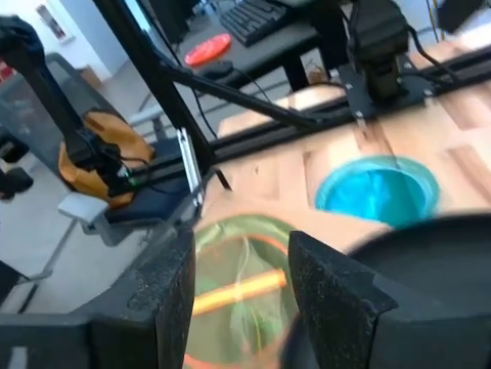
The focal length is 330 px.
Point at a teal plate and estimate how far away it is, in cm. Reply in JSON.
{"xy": [382, 189], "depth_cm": 46.8}
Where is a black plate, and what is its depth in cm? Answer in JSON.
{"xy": [465, 257], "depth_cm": 18.2}
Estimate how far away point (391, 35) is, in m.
0.493
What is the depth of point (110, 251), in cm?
204.1
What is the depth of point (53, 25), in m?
4.307
